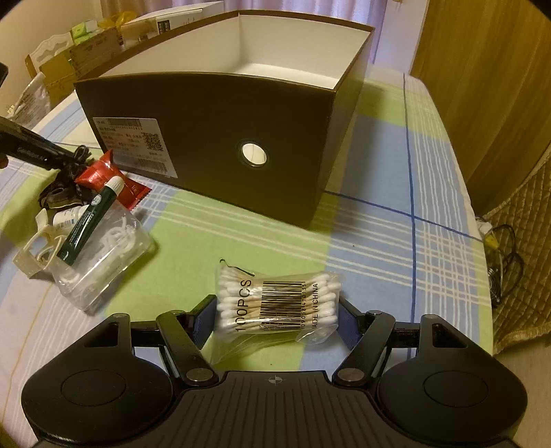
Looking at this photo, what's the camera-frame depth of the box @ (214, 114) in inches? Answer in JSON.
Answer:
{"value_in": 5.8}
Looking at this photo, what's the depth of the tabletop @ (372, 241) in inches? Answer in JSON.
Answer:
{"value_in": 8.1}
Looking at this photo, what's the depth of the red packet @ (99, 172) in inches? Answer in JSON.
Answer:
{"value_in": 7.8}
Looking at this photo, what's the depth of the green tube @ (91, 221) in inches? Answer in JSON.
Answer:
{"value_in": 6.3}
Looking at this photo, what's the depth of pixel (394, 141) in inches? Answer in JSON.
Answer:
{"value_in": 11.4}
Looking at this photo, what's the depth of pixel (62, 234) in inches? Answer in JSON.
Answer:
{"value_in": 6.9}
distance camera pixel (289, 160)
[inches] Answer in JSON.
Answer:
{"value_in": 6.3}
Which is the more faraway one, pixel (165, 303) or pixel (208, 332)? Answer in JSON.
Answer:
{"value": "pixel (165, 303)"}
